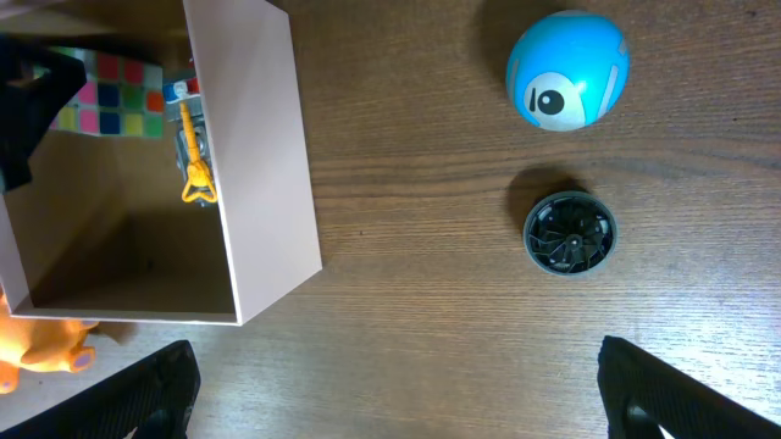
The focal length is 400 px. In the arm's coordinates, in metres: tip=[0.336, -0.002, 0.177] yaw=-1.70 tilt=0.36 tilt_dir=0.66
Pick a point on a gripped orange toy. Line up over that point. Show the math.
Gripped orange toy: at (42, 343)
Going straight down, the gripper lands at: (458, 222)
Gap right in the picture: about -0.348 m
Gap up in the picture: about -0.118 m
Picture right, in the arm's axes = (cos(yaw), sin(yaw)) = (cos(-1.70), sin(-1.70)) = (-0.129, -0.992)
Picture up, in the arm's axes = (-sin(yaw), cos(yaw)) = (0.992, -0.129)
Move = gap right * picture right + gap up * picture up = -0.348 * (-0.129, -0.992) + (-0.118) * (0.992, -0.129) = (-0.072, 0.360) m
New position = tip + move = (0.336, -0.002) + (-0.072, 0.360) = (0.264, 0.358) m
Length of the move = sqrt((-0.072)^2 + 0.360^2) = 0.367 m
Lined up already (within 0.02 m)? 0.367 >= 0.02, so no
